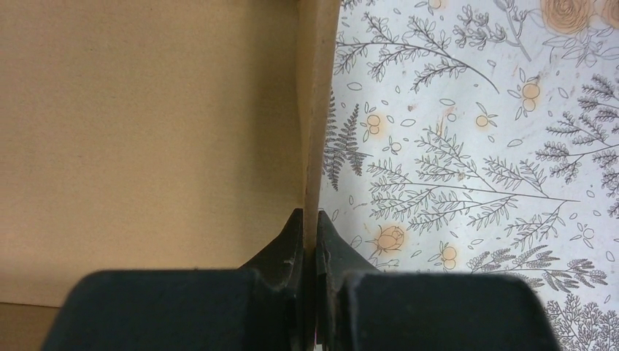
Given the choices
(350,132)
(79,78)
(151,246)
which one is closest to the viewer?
(79,78)

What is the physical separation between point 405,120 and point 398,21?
69 millimetres

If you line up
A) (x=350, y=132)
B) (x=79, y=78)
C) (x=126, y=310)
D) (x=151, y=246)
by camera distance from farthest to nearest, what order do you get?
1. (x=350, y=132)
2. (x=151, y=246)
3. (x=79, y=78)
4. (x=126, y=310)

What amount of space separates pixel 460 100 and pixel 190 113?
0.182 meters

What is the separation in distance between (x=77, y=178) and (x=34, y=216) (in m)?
0.034

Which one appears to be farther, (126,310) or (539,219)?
(539,219)

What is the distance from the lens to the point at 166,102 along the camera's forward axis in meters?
0.144

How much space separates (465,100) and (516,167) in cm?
6.2

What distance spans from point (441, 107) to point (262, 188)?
146 millimetres

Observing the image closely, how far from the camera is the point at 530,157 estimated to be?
0.227 meters

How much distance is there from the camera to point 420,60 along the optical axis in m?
0.221

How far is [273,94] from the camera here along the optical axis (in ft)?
0.465

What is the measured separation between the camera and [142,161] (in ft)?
0.500

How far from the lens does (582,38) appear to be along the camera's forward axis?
227 mm

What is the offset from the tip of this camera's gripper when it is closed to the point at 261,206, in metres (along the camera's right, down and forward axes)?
(-0.025, -0.005, 0.009)

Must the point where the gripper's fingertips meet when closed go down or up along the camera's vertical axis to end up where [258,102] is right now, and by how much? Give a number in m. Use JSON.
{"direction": "up", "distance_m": 0.053}

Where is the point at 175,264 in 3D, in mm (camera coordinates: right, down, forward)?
(-74, 46, 170)

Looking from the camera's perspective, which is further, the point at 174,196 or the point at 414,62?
the point at 414,62

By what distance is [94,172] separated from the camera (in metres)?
0.155

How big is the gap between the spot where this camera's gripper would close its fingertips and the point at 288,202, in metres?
0.015

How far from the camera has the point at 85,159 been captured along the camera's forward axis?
153mm

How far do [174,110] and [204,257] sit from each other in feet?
0.254

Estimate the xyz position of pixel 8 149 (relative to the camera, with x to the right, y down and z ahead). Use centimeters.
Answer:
(-14.7, -1.4, 15.1)

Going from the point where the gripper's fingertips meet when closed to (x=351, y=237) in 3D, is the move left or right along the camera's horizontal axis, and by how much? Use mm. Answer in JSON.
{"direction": "right", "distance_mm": 28}

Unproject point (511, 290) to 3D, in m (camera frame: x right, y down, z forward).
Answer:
(0.020, 0.011, 0.032)

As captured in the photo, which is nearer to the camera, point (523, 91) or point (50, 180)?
point (50, 180)

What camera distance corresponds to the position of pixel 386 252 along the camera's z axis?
22.4cm
